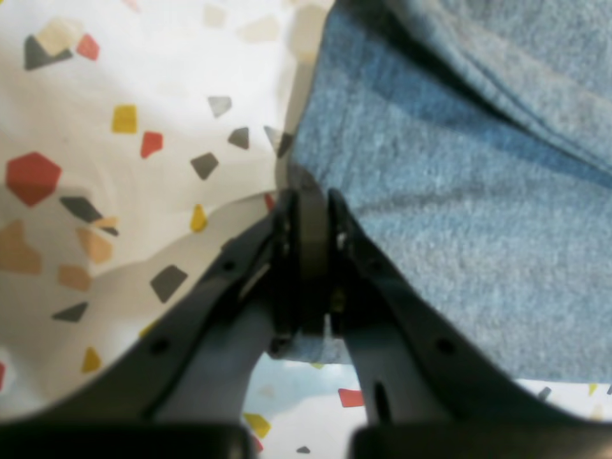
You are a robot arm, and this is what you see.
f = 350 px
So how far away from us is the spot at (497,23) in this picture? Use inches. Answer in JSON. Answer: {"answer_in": 4.6}
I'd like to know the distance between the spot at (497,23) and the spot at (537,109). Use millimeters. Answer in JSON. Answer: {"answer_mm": 32}
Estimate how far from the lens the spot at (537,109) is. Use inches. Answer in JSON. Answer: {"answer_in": 4.7}
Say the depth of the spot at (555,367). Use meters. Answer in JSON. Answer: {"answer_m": 0.153}
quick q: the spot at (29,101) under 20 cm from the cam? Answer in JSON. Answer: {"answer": true}
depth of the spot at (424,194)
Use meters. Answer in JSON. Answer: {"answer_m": 0.118}
